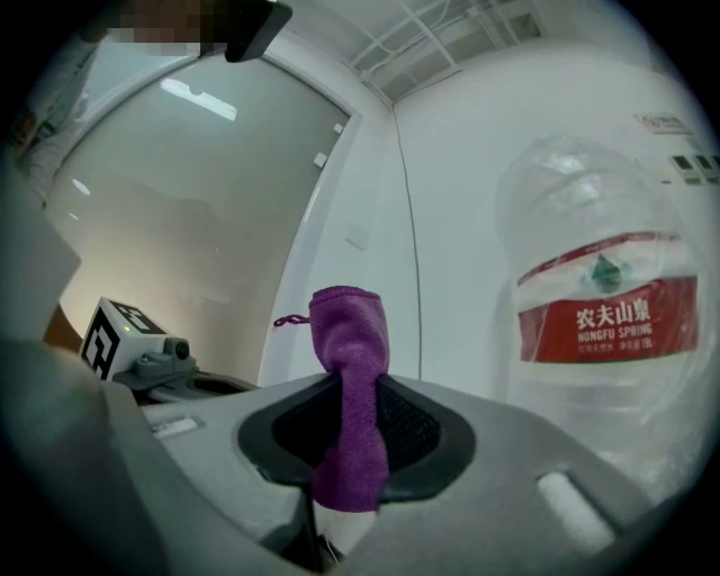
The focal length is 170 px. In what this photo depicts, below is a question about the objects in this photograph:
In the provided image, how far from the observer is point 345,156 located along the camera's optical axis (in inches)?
26.78

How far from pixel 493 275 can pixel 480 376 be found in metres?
0.225

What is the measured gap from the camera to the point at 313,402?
0.070m

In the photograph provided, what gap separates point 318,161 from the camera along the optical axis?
613mm

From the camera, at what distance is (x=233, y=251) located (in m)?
0.412

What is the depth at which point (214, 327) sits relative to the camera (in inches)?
14.37

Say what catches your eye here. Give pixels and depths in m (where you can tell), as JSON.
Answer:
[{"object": "cloth", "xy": [350, 371], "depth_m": 0.101}, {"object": "bottle", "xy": [601, 304]}]

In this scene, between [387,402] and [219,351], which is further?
[219,351]

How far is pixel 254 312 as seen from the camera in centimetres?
43.6

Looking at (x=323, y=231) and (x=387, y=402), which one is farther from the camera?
(x=323, y=231)

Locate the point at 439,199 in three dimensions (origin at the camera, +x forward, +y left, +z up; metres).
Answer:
(0.496, -0.254, 0.291)

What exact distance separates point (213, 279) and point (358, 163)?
2.564ft

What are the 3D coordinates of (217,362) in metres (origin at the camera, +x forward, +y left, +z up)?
(0.357, 0.390, -0.203)

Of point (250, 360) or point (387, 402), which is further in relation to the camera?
point (250, 360)

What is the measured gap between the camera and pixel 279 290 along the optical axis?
480 mm

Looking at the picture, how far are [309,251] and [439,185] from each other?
0.500 m

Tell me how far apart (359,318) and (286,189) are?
0.612 meters

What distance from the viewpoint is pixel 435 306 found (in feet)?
1.360
